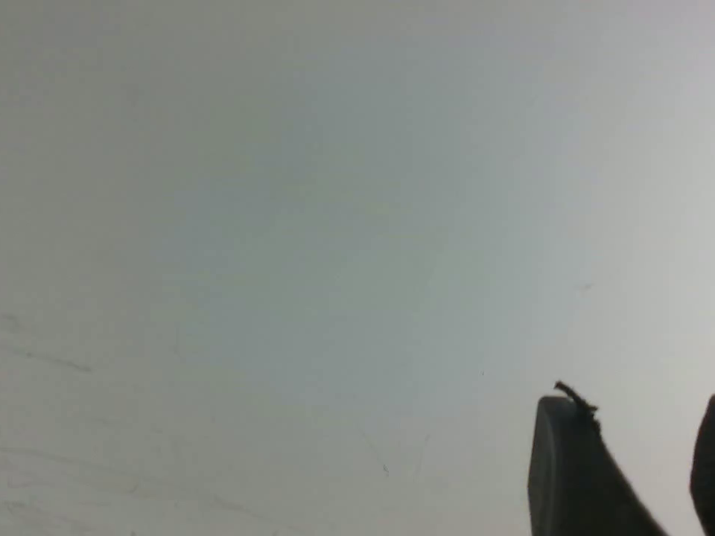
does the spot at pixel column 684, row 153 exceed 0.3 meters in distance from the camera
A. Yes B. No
A
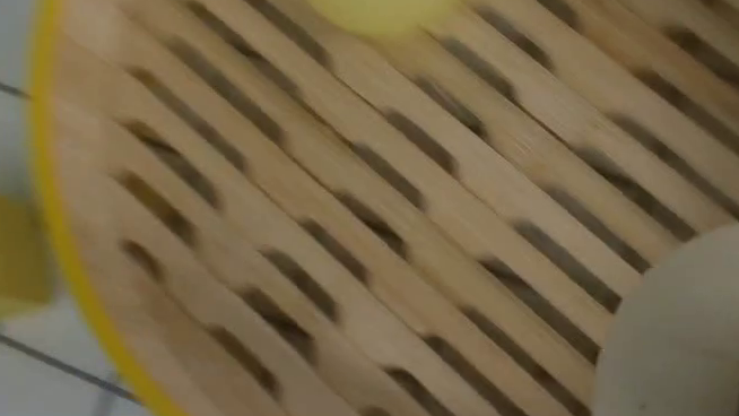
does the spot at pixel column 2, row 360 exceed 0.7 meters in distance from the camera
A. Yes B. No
B
